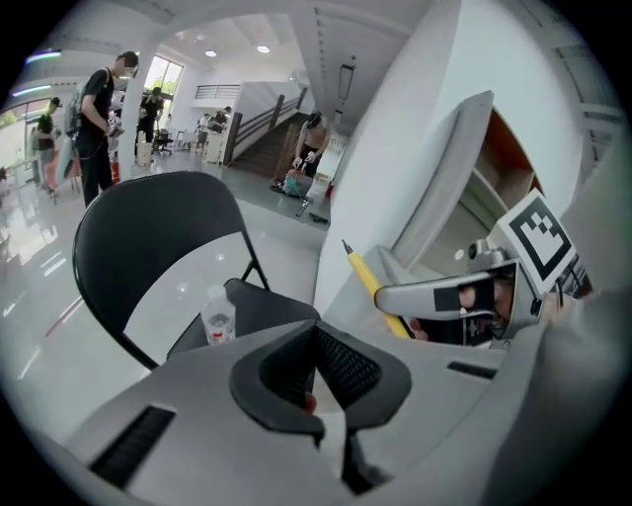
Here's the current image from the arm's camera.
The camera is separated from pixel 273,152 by 3.38 metres.
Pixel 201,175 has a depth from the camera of 0.29 metres.
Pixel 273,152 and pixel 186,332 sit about 4.16 metres from each other.
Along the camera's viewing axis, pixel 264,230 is 1.72 metres out.
